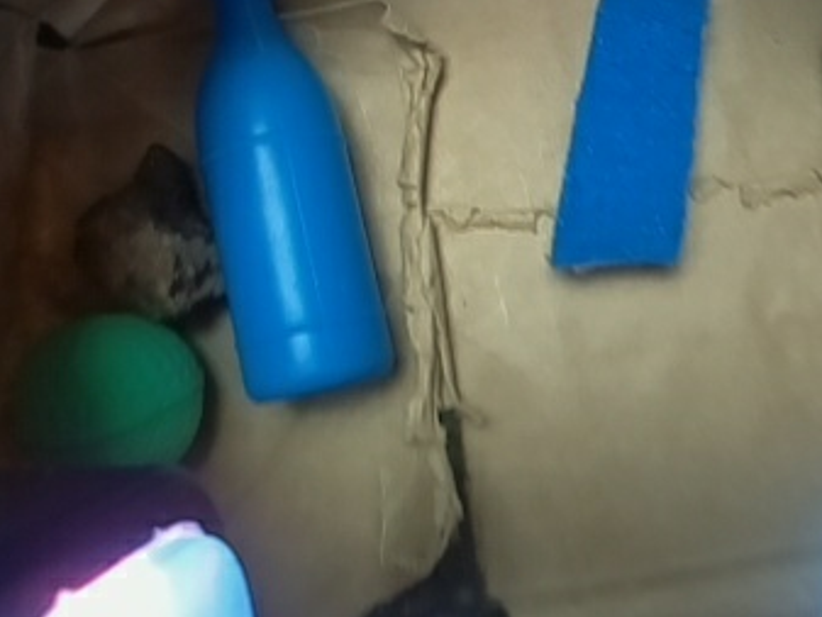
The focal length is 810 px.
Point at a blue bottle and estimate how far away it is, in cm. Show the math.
Position in the image: (281, 206)
Edge pixels: (198, 172), (346, 140)
Size in pixels = √((346 − 198)² + (172 − 140)²) = 151 px
Real size ≈ 3.2 cm
Depth = focal length × real size ÷ size in pixels = 810 × 3.2 ÷ 151 = 17.2 cm
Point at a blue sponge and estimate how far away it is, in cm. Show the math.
Position in the image: (635, 118)
Edge pixels: (576, 113), (696, 131)
Size in pixels = √((696 − 576)² + (131 − 113)²) = 121 px
Real size ≈ 2.7 cm
Depth = focal length × real size ÷ size in pixels = 810 × 2.7 ÷ 121 = 18.1 cm
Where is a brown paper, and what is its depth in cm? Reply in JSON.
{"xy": [703, 398], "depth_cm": 18.9}
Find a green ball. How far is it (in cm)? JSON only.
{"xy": [115, 393], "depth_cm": 16.6}
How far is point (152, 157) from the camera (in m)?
0.186
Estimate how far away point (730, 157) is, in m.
0.194
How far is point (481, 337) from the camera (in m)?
0.191
